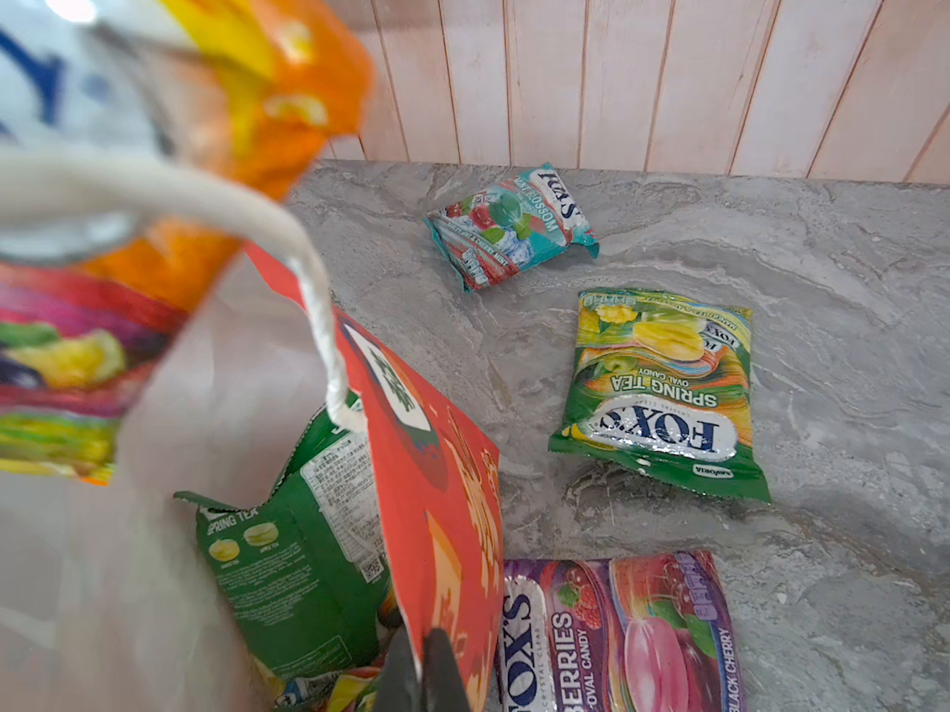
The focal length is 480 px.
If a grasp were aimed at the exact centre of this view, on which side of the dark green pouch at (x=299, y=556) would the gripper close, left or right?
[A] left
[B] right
[B] right

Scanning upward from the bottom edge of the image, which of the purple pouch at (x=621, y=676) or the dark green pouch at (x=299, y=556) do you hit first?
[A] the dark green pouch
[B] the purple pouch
[B] the purple pouch

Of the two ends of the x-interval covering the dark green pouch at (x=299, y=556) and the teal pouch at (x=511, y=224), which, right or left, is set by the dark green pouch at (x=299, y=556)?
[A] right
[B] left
[B] left

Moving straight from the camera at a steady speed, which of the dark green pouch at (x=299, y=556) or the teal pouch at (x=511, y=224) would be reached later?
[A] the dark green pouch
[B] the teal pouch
[B] the teal pouch

